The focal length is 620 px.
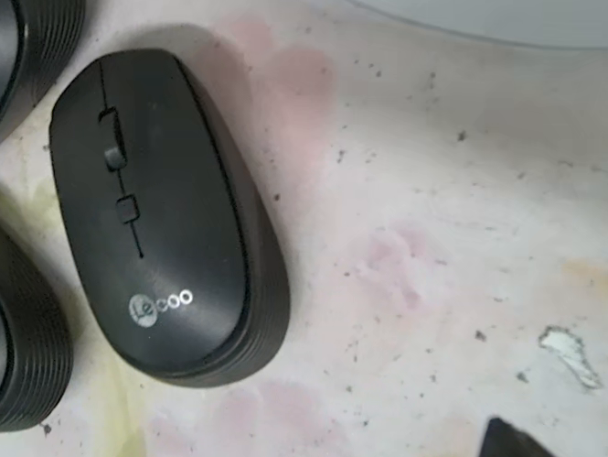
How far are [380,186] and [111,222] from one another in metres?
0.077

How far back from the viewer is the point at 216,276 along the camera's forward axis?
168 millimetres

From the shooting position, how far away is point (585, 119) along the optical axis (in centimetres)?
16.7

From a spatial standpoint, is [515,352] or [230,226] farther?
[515,352]

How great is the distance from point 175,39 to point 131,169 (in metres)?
0.042

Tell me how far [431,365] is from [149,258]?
3.37 inches

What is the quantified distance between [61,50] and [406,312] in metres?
0.125

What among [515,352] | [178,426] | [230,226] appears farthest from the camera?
[178,426]

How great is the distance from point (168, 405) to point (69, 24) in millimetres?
125

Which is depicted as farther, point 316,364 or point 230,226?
point 316,364

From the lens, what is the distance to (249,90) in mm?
180

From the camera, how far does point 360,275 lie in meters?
0.191

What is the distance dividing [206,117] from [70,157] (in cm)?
4.4

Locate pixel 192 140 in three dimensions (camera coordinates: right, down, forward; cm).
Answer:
(-3.1, -2.3, 16.5)

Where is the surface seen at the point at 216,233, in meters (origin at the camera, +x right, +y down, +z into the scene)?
(-0.025, 0.001, 0.166)

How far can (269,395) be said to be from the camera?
209 mm

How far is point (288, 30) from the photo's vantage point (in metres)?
0.173

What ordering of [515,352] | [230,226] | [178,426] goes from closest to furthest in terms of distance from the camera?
[230,226] → [515,352] → [178,426]

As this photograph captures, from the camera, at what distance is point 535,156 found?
0.172 m

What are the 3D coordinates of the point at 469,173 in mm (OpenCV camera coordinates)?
(42, -15, 176)

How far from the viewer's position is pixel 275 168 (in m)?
0.186

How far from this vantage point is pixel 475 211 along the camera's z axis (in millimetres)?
179
